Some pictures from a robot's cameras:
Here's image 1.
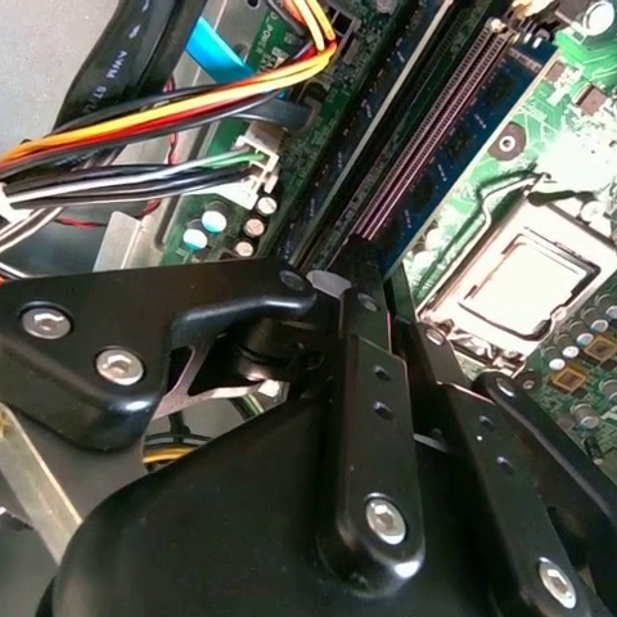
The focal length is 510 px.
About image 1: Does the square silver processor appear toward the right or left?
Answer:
right
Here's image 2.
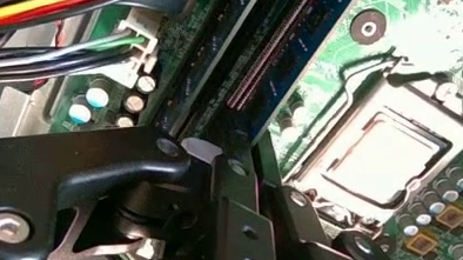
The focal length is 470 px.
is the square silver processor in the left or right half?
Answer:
right
